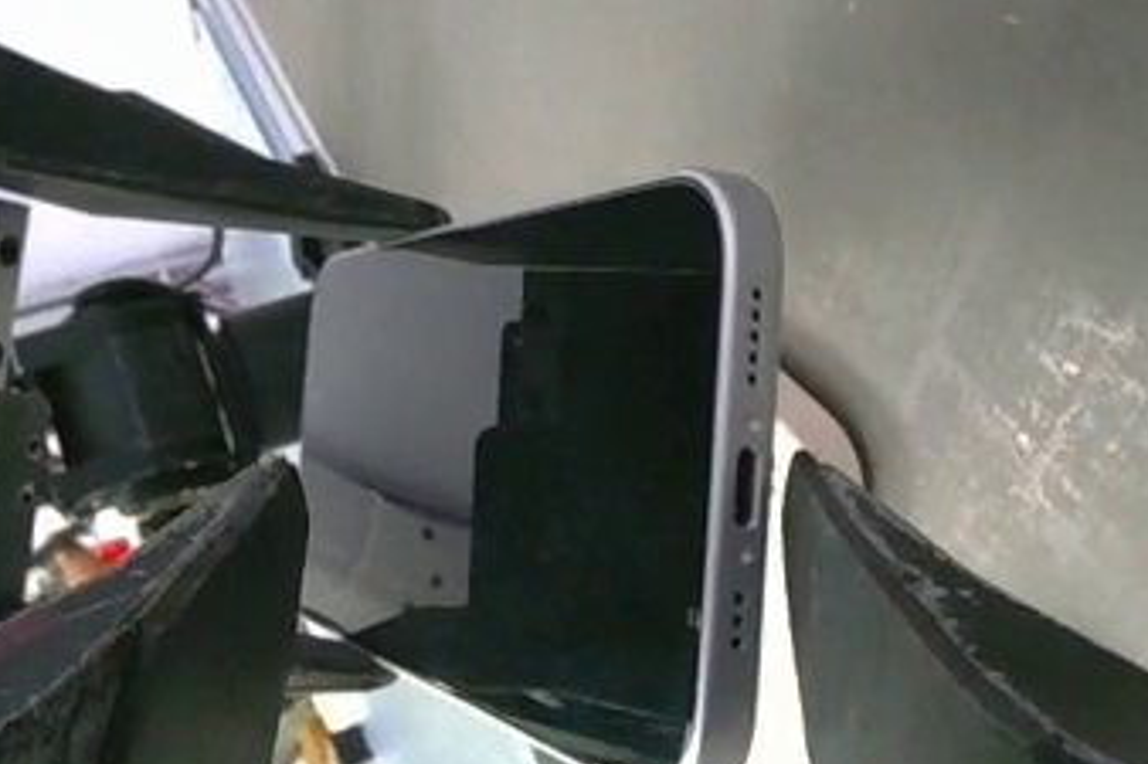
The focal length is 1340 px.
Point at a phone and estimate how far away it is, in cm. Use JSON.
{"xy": [534, 429], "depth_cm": 18.3}
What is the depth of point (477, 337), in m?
0.20
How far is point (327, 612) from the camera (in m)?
0.23
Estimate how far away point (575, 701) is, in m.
0.16
